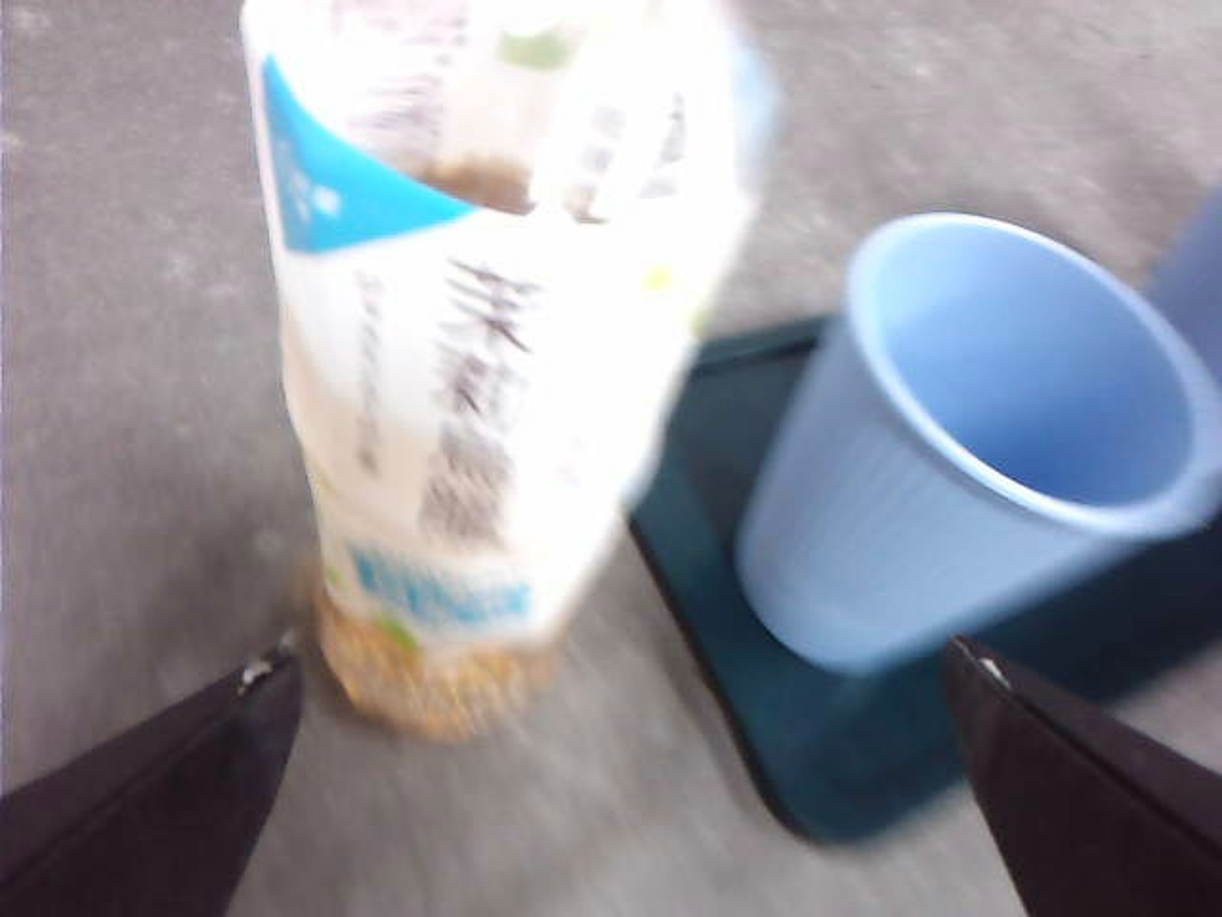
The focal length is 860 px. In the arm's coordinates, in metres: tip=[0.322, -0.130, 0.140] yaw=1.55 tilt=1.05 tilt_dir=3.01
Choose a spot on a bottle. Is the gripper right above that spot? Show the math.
Bottle: at (541, 319)
Going straight down, the gripper lands at: (545, 874)
Offset right in the picture ≈ -0.018 m
Offset up in the picture ≈ 0.022 m
Picture right, in the arm's axes = (cos(yaw), sin(yaw)) = (cos(1.55), sin(1.55)) = (0.021, 1.000)
Picture up, in the arm's axes = (-sin(yaw), cos(yaw)) = (-1.000, 0.021)
Move = offset right * picture right + offset up * picture up = -0.018 * (0.021, 1.000) + 0.022 * (-1.000, 0.021) = (-0.022, -0.018) m
Goal = tip + move = (0.322, -0.130) + (-0.022, -0.018) = (0.300, -0.148) m
Distance to move = sqrt((-0.022)^2 + (-0.018)^2) = 0.028 m
Lined up (within 0.02 m)? 0.028 >= 0.02, so no
